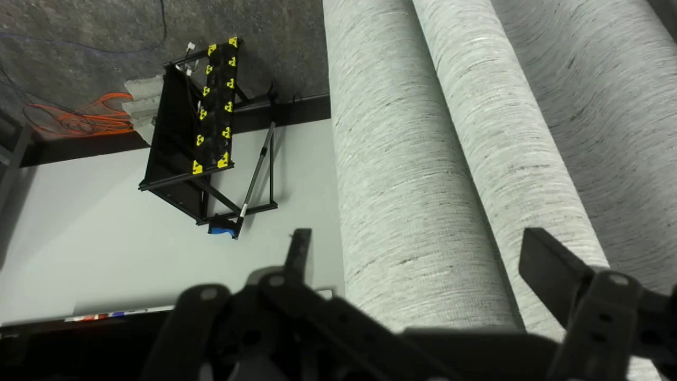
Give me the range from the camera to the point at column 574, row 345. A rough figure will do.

8 cm.

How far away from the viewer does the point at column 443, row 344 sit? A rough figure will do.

9 cm.

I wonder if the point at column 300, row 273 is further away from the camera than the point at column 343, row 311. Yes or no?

Yes.

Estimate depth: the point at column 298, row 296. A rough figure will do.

11 cm.

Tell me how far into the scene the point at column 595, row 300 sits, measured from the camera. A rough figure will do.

10 cm.

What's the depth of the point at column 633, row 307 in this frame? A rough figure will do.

10 cm.

